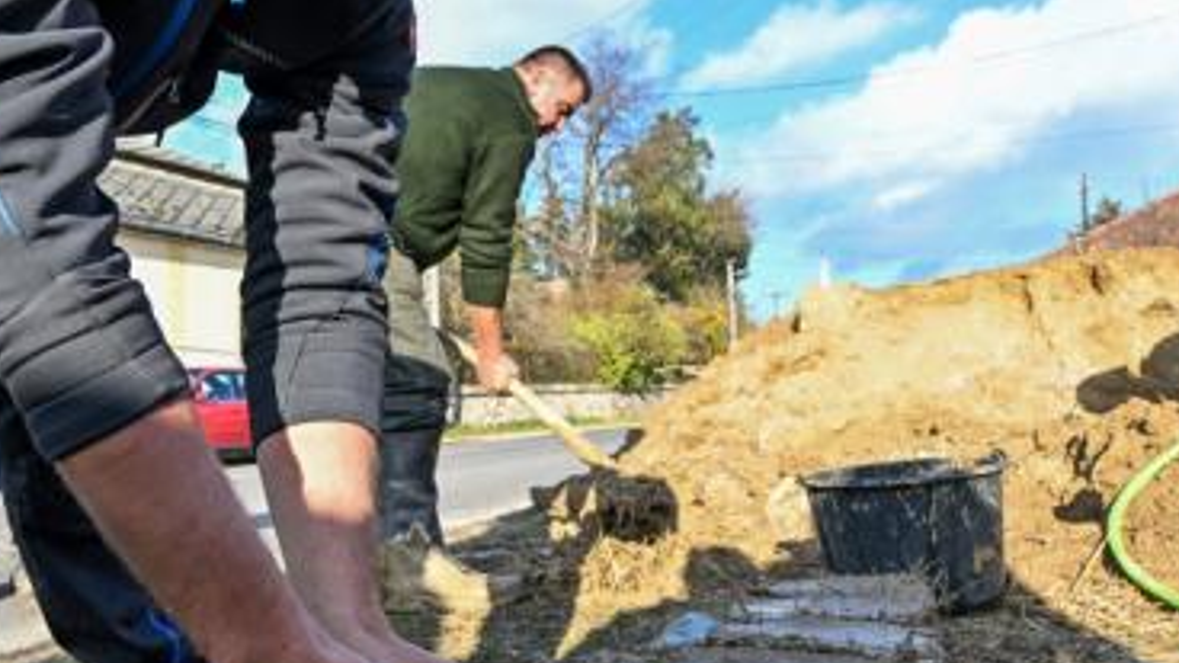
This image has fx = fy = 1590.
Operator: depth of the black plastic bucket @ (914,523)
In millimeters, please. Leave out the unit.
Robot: 2785
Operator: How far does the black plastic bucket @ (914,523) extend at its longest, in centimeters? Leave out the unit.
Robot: 34.7
